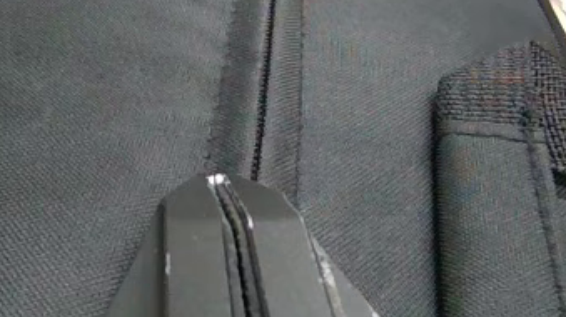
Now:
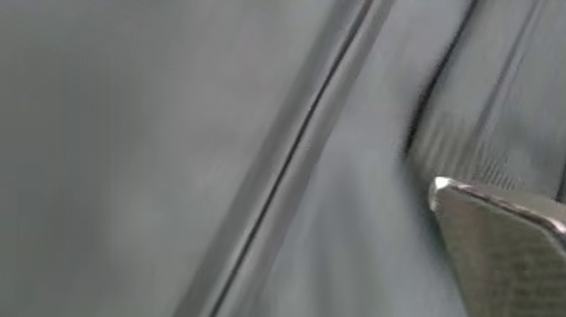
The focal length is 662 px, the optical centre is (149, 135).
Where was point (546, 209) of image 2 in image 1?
on the gripper
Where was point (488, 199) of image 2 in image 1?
on the gripper
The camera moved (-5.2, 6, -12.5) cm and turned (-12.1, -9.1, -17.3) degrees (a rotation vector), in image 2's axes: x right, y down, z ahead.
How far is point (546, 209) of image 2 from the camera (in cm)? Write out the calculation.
In image 1: it moves with the camera, so can't triangulate
Estimated depth ≈ 8.1 cm
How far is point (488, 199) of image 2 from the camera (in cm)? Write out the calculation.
In image 1: it moves with the camera, so can't triangulate
Estimated depth ≈ 9.0 cm
